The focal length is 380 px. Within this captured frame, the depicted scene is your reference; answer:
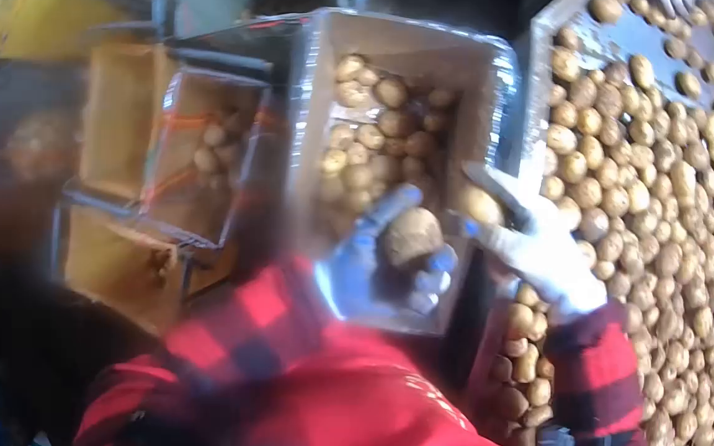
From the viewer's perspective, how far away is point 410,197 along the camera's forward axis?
32.7 centimetres

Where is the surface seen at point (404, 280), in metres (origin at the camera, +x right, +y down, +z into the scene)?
(0.040, 0.048, 0.316)

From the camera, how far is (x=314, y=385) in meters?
0.330

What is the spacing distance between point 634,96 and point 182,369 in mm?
663

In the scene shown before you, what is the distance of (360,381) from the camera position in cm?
34.3

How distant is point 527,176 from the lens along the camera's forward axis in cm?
44.8

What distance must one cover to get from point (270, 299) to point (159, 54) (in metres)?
0.462

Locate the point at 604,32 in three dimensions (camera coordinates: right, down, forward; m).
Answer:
(0.404, -0.291, 0.458)

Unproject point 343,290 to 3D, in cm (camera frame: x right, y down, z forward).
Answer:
(-1.2, 6.3, 35.5)

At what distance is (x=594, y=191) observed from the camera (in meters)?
0.458

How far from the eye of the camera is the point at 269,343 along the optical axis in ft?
1.091

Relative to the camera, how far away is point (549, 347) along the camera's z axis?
32.5 cm

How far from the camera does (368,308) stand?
359mm

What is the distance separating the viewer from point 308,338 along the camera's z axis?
340mm
